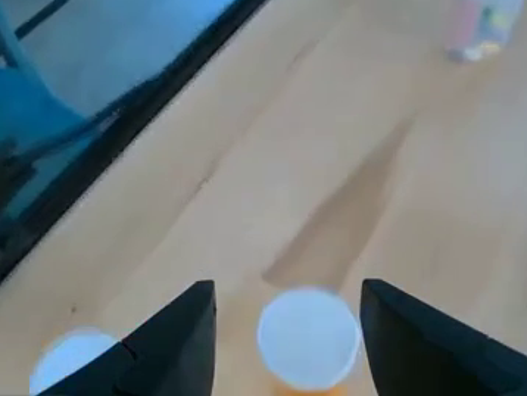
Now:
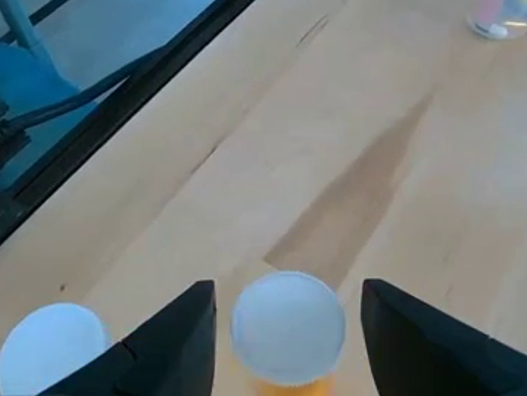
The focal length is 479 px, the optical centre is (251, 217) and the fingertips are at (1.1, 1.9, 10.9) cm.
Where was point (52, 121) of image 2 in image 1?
[56, 153]
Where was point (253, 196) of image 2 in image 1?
[251, 216]
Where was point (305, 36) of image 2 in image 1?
[294, 60]
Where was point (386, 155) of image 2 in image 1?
[374, 173]
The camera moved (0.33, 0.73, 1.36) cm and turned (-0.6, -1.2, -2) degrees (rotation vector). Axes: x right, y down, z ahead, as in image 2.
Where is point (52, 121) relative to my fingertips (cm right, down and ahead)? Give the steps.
Match in image 1: (56, 153)
Lens distortion: small
Without the rotation = (56, 153) rotated by (0.6, 1.2, 2) degrees = (70, 142)
Disparity in y = 142 - 121 = 21 px
Pixels from centre = 142 - 217 = -75 px
Depth = (focal length · move down - pixels from centre · move ahead) / disparity = (479 · 0.73 - (-75) · 1.36) / 21 = (349.67 - (-102)) / 21 = 451.67 / 21 = 21.5 cm
Right of the camera = (x - centre x) · depth / focal length = (52 - 251) · 21.5 / 479 = -8.9 cm
Down from the camera = (y - centre y) · depth / focal length = (121 - 217) · 21.5 / 479 = -4.3 cm
Offset = (right, down, depth) - fingertips = (-8.9, -4.3, 21.5) - (1.1, 1.9, 10.9) = (-10.0, -6.2, 10.6) cm
Between the fingers? no
